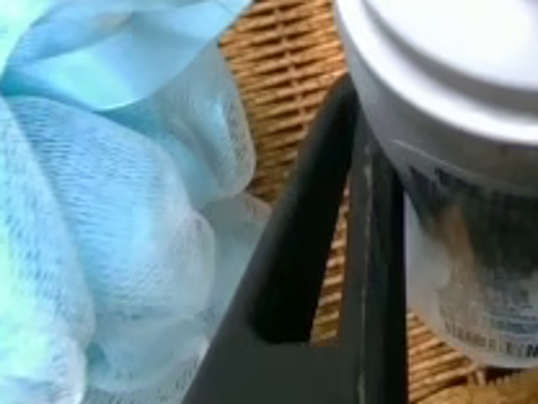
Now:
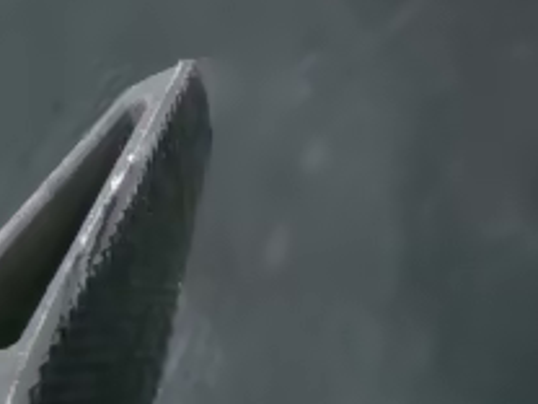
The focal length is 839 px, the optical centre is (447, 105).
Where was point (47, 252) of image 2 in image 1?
on the gripper
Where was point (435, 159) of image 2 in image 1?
out of view
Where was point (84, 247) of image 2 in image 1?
on the gripper
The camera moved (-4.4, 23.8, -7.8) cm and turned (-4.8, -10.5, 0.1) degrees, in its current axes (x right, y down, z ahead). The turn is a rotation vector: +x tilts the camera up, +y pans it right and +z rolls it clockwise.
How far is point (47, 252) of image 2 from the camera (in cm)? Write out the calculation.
Match in image 1: it moves with the camera, so can't triangulate
Depth ≈ 8.7 cm
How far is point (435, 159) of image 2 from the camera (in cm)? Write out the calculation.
Match in image 1: out of view, so can't triangulate
Depth ≈ 31.2 cm
